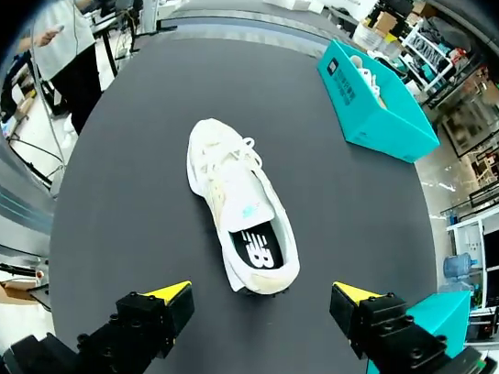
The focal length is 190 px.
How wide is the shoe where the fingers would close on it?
7.9 centimeters.
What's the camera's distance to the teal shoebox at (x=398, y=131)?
35.1 centimeters.
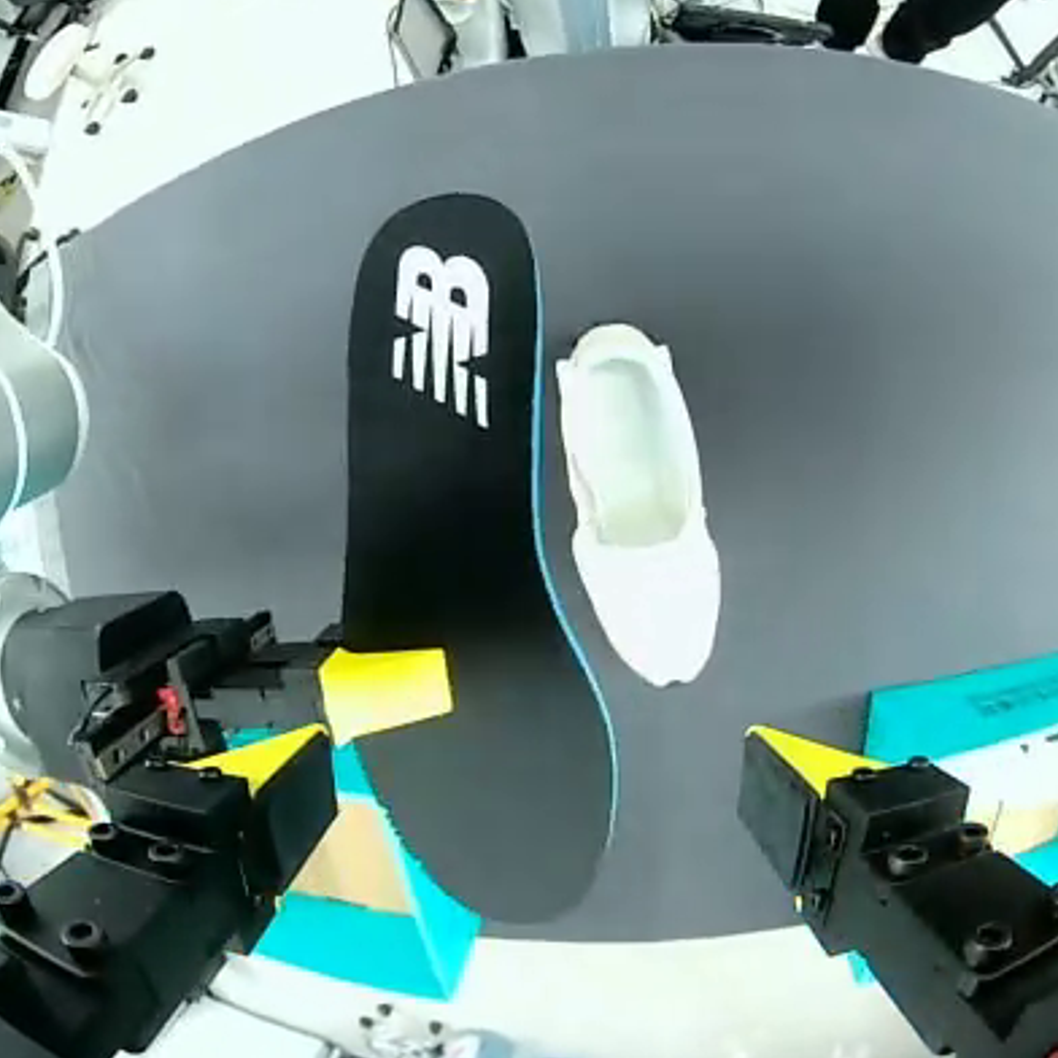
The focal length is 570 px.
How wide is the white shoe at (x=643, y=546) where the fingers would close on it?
8.1 centimeters.
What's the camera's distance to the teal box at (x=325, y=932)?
53.6 centimeters.
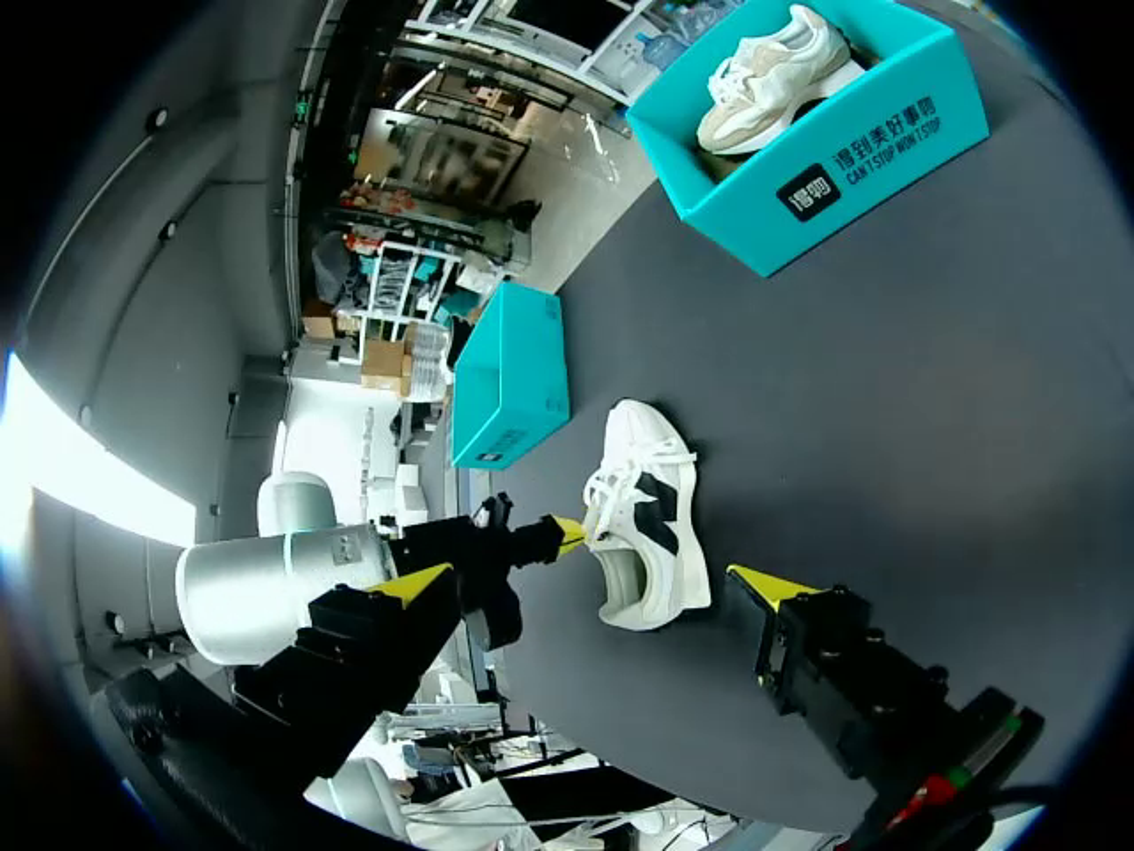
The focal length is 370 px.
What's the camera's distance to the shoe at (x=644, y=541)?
38.0 centimeters.
